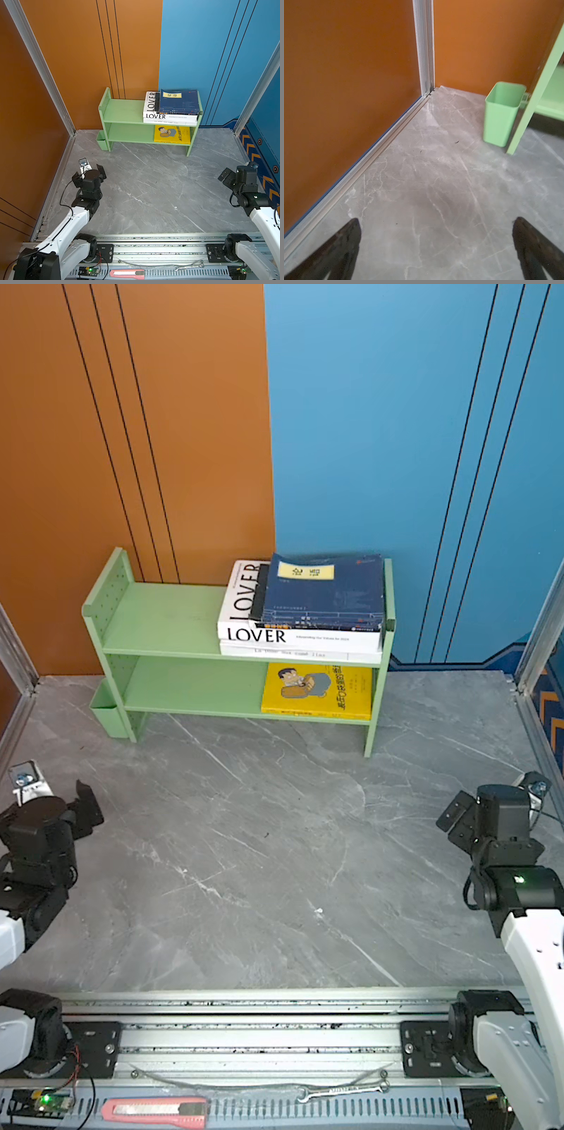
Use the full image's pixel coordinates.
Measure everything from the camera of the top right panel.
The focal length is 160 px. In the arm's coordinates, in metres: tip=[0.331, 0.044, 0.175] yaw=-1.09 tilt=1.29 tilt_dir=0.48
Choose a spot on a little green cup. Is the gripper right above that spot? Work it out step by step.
Little green cup: pixel (501, 113)
Going straight down, the gripper lands at: (436, 277)
Gap right in the image ≈ 0.122 m
Gap up in the image ≈ 0.205 m
Image right, in the arm's axes = (cos(yaw), sin(yaw)) = (cos(-1.09), sin(-1.09)) = (0.462, -0.887)
Image up, in the arm's axes = (-sin(yaw), cos(yaw)) = (0.887, 0.462)
Move = gap right × image right + gap up × image up = 0.122 × (0.462, -0.887) + 0.205 × (0.887, 0.462) = (0.238, -0.014) m
Goal = tip + move = (0.331, 0.044) + (0.238, -0.014) = (0.569, 0.030) m
Length of the move = √(0.238² + (-0.014)²) = 0.238 m
Lined up (within 0.02 m)? 0.238 ≥ 0.02, so no
